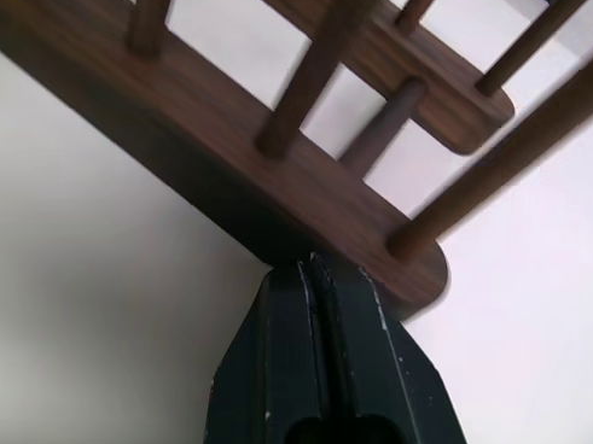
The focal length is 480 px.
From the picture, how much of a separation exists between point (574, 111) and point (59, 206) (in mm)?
94

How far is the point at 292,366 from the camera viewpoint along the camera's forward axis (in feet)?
0.205

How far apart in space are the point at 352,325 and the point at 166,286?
45 mm

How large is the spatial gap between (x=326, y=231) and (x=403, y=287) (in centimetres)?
2.0

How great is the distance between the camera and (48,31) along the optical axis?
0.101m

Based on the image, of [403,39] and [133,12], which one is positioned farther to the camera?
[403,39]

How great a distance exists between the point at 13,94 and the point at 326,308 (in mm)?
88

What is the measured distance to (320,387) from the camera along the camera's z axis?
6.2cm

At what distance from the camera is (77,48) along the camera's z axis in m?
0.102

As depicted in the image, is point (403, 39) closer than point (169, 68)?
No

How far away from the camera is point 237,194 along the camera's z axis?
10.3 centimetres

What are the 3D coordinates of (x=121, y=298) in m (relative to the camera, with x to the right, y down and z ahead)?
(-0.035, 0.015, 0.091)

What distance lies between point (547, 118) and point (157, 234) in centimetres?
7.6

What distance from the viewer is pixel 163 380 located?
8.6cm

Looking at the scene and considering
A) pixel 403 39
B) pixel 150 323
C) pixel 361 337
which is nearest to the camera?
pixel 361 337

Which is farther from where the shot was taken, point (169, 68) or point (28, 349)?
point (169, 68)

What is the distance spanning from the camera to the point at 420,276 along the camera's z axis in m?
0.103

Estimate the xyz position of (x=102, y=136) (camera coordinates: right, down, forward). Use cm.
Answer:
(-4.6, -2.0, 11.0)

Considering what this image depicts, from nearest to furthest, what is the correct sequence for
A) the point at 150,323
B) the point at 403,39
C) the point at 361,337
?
1. the point at 361,337
2. the point at 150,323
3. the point at 403,39

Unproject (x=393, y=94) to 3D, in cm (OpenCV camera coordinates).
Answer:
(3.7, -4.9, 18.8)

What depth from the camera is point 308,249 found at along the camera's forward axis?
0.339ft

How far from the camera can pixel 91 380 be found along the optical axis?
3.18 inches

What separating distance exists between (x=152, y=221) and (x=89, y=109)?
0.031 meters
